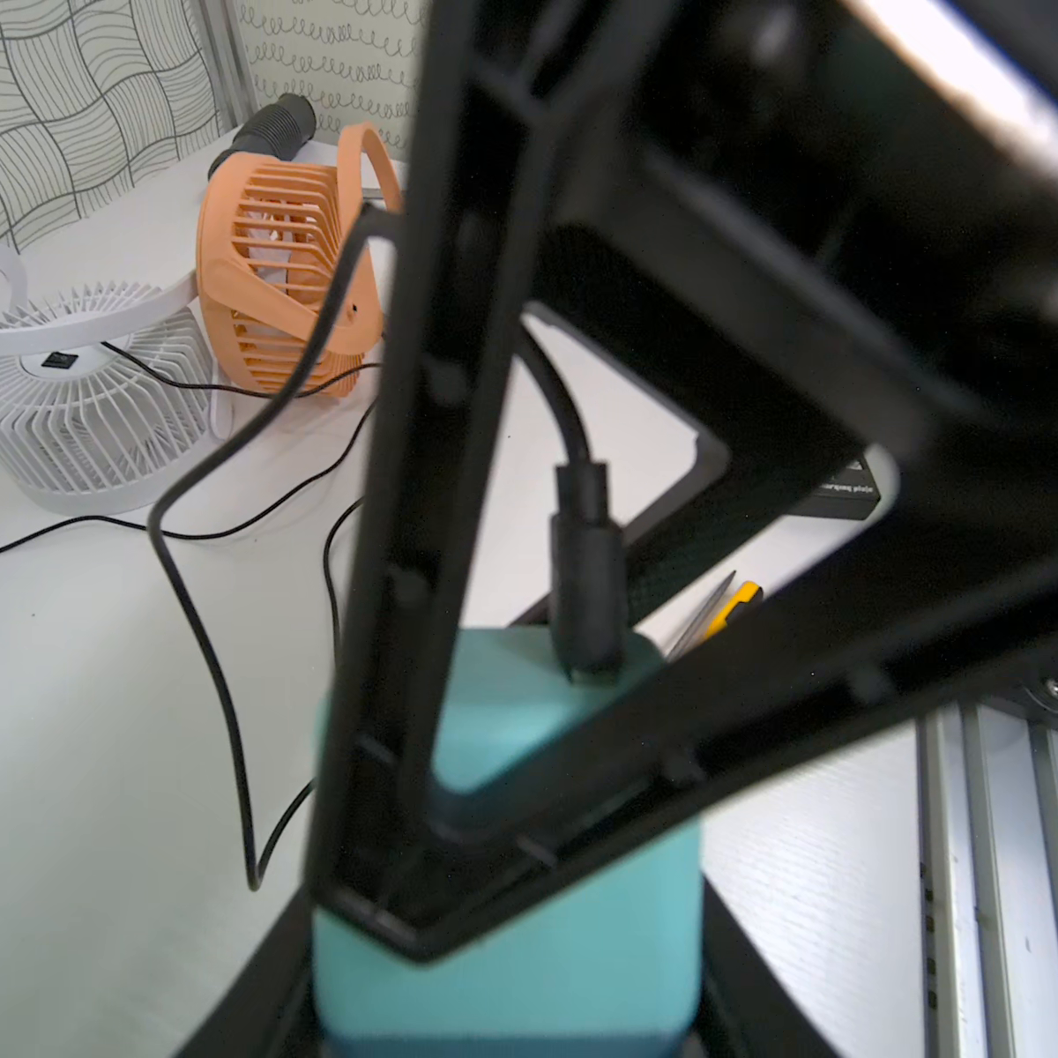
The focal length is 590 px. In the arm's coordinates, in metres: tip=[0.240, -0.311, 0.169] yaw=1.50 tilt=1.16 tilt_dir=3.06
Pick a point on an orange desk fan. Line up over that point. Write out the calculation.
Orange desk fan: pixel (277, 214)
Spot straight below the gripper: (500, 958)
Error right in the picture ≈ -0.123 m
Error up in the picture ≈ 0.303 m
Picture right, in the arm's axes = (cos(yaw), sin(yaw)) = (cos(1.50), sin(1.50)) = (0.071, 0.997)
Picture up, in the arm's axes = (-sin(yaw), cos(yaw)) = (-0.997, 0.071)
Move = error right × picture right + error up × picture up = -0.123 × (0.071, 0.997) + 0.303 × (-0.997, 0.071) = (-0.311, -0.101) m
New position = tip + move = (0.240, -0.311) + (-0.311, -0.101) = (-0.071, -0.412) m
Length of the move = √((-0.311)² + (-0.101)²) = 0.327 m
Lined up already (within 0.02 m)? 0.327 ≥ 0.02, so no
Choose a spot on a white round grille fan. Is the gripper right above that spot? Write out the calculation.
White round grille fan: pixel (94, 435)
Spot straight below the gripper: (500, 958)
Error right in the picture ≈ -0.218 m
Error up in the picture ≈ 0.212 m
Picture right, in the arm's axes = (cos(yaw), sin(yaw)) = (cos(1.50), sin(1.50)) = (0.071, 0.997)
Picture up, in the arm's axes = (-sin(yaw), cos(yaw)) = (-0.997, 0.071)
Move = error right × picture right + error up × picture up = -0.218 × (0.071, 0.997) + 0.212 × (-0.997, 0.071) = (-0.227, -0.202) m
New position = tip + move = (0.240, -0.311) + (-0.227, -0.202) = (0.013, -0.513) m
Length of the move = √((-0.227)² + (-0.202)²) = 0.304 m
Lined up (within 0.02 m)? 0.304 ≥ 0.02, so no
